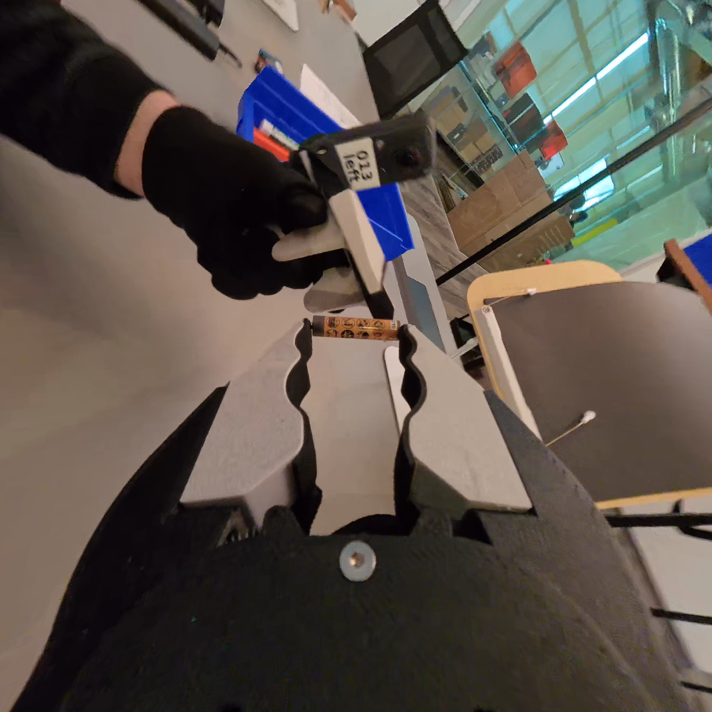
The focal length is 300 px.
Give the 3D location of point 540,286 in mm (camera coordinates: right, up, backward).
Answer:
(284, 107, -460)

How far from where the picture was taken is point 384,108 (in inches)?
52.76

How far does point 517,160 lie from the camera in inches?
119.77

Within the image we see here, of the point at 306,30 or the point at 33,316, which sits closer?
the point at 33,316

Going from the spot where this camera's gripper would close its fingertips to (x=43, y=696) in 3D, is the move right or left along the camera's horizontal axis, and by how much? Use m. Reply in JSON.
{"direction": "left", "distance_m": 0.042}

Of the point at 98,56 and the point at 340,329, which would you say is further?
the point at 98,56

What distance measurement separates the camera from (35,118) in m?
0.180

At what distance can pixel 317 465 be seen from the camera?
35.2 centimetres

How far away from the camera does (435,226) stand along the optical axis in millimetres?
3195

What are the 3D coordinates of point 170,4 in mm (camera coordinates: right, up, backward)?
(-309, 587, -498)

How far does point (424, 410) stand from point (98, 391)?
0.280m

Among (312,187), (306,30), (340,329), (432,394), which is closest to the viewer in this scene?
(432,394)

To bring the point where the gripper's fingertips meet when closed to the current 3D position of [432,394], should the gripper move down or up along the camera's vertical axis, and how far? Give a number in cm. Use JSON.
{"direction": "down", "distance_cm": 2.7}

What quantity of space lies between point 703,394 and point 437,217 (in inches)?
133.72

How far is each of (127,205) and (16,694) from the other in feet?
1.267

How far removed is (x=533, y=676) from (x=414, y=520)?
1.204 ft

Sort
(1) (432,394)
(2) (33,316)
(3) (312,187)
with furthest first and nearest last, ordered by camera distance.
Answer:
(2) (33,316) → (3) (312,187) → (1) (432,394)

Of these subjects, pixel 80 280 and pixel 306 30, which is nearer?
pixel 80 280

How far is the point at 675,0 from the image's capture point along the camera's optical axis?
3.371 meters

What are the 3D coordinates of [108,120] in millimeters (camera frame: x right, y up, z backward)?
(-153, 146, -185)

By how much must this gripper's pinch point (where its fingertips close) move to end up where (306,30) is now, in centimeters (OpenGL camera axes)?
(-15.7, 102.4, -80.0)

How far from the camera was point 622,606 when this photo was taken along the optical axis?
0.048 m

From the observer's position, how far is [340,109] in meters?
0.882

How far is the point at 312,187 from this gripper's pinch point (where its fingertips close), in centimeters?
9.4

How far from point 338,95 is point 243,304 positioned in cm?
92.3

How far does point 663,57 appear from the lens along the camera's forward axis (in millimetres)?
3930

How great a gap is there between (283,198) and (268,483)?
160 mm
